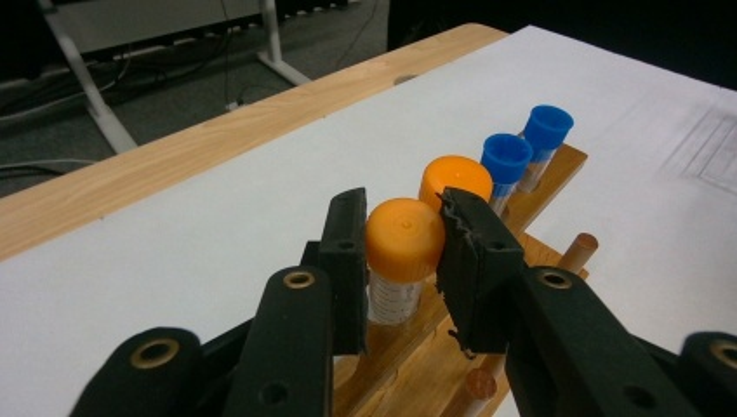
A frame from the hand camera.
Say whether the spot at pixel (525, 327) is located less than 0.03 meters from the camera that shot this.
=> No.
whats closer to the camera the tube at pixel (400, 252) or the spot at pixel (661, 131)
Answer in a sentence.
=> Of the tube at pixel (400, 252) and the spot at pixel (661, 131), the shallower in depth is the tube at pixel (400, 252).
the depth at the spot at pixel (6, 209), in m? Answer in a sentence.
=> Measured from the camera, the spot at pixel (6, 209) is 0.286 meters away.
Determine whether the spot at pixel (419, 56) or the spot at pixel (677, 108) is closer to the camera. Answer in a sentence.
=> Weighing the spot at pixel (419, 56) against the spot at pixel (677, 108) for camera distance, the nearer is the spot at pixel (677, 108).
